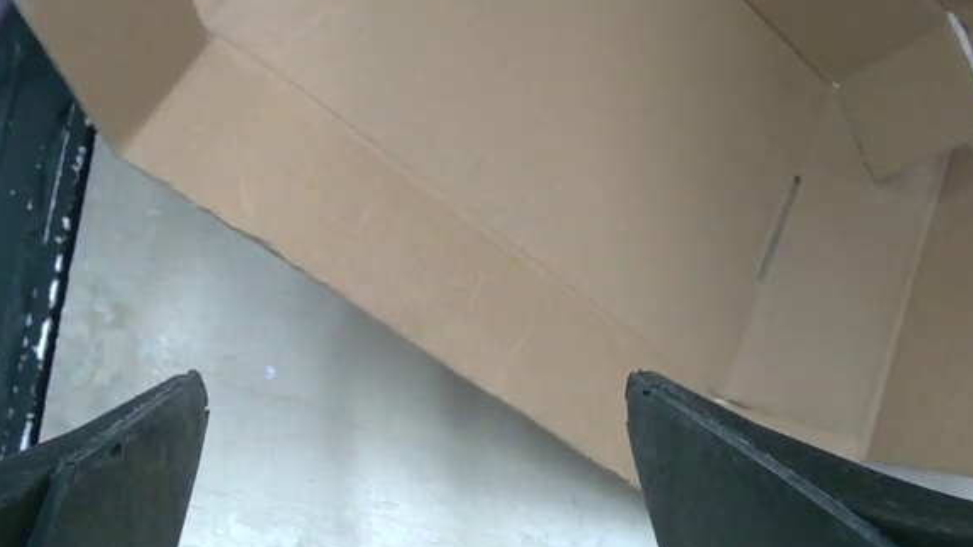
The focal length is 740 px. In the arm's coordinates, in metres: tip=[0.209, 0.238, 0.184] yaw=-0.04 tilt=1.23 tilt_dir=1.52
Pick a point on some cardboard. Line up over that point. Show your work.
Cardboard: at (554, 77)
Spot straight below the gripper: (405, 473)
Error right in the picture ≈ 0.059 m
Error up in the picture ≈ 0.152 m
Picture right, in the arm's axes = (cos(yaw), sin(yaw)) = (cos(-0.04), sin(-0.04)) = (0.999, -0.040)
Picture up, in the arm's axes = (-sin(yaw), cos(yaw)) = (0.040, 0.999)
Move = error right × picture right + error up × picture up = 0.059 × (0.999, -0.040) + 0.152 × (0.040, 0.999) = (0.065, 0.149) m
New position = tip + move = (0.209, 0.238) + (0.065, 0.149) = (0.274, 0.387) m
Length of the move = √(0.065² + 0.149²) = 0.163 m
Lined up to begin with (within 0.02 m)? 0.163 ≥ 0.02, so no
